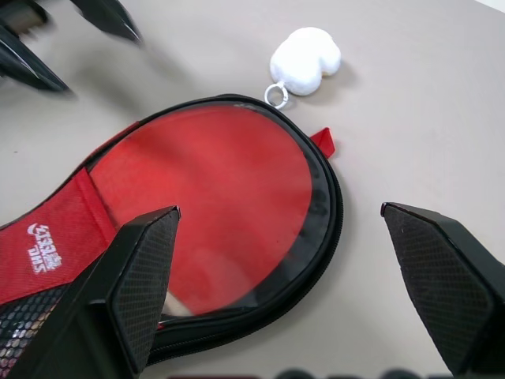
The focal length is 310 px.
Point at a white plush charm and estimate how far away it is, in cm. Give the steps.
Location: (309, 55)
Edge pixels: (264, 96), (331, 37)
Size in pixels = sqrt((331 - 264)**2 + (96 - 37)**2) = 89 px
True size ~ 7.7 cm
Depth = focal length * true size / size in pixels = 310 * 7.7 / 89 = 26.8 cm
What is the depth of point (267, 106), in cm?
23.3
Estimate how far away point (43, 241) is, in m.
0.20
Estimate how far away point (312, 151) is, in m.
0.22
